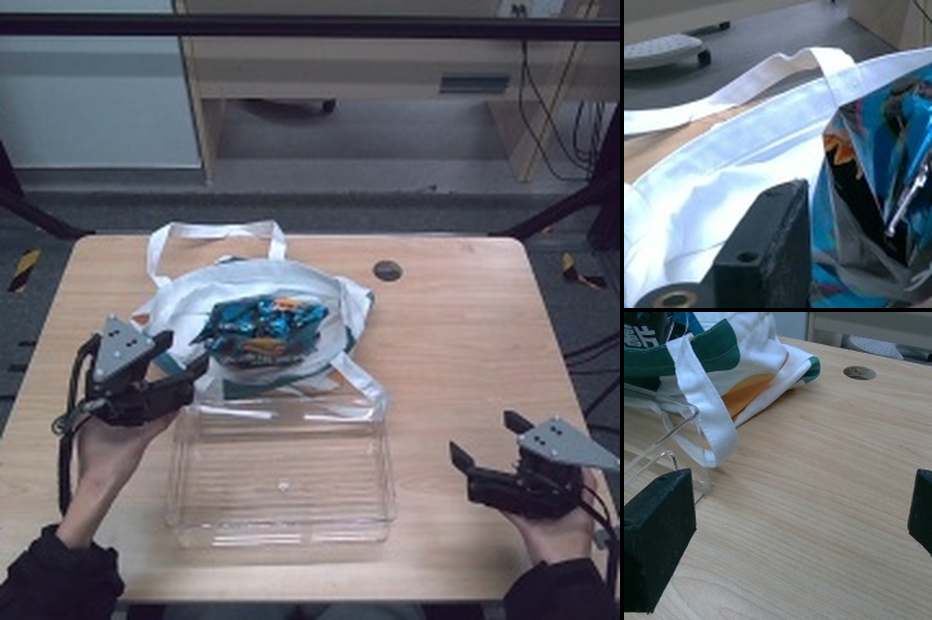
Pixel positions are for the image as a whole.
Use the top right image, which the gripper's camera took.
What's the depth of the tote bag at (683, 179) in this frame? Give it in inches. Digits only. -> 12.6
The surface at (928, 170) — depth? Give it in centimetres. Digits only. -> 14.1
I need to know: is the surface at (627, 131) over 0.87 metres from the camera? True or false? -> false
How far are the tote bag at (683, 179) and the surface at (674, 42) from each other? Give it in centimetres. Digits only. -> 167.8
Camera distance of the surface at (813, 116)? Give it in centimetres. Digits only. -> 34.8
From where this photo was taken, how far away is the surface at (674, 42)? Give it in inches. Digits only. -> 75.2
